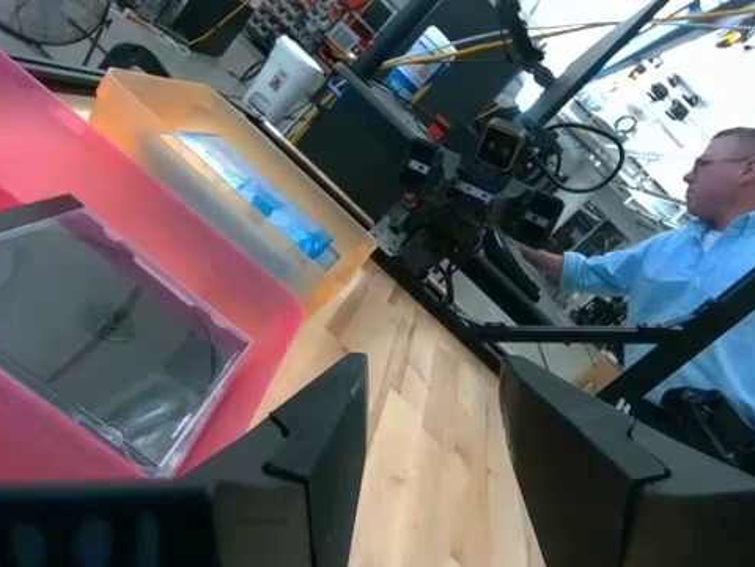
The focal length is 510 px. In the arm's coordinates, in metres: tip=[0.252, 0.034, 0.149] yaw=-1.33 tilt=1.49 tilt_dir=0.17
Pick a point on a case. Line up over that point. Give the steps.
Case: pixel (49, 300)
Going straight down, the gripper lands: below the image
Offset right in the image ~ -0.099 m
Offset up in the image ~ 0.127 m
Image right, in the arm's axes = (cos(yaw), sin(yaw)) = (cos(-1.33), sin(-1.33)) = (0.238, -0.971)
Image up, in the arm's axes = (-sin(yaw), cos(yaw)) = (0.971, 0.238)
Move = offset right * image right + offset up * image up = -0.099 * (0.238, -0.971) + 0.127 * (0.971, 0.238) = (0.100, 0.126) m
Target = tip + move = (0.252, 0.034) + (0.100, 0.126) = (0.352, 0.160) m
Distance to move = sqrt(0.100**2 + 0.126**2) = 0.161 m
Lined up already (within 0.02 m)? 0.161 >= 0.02, so no
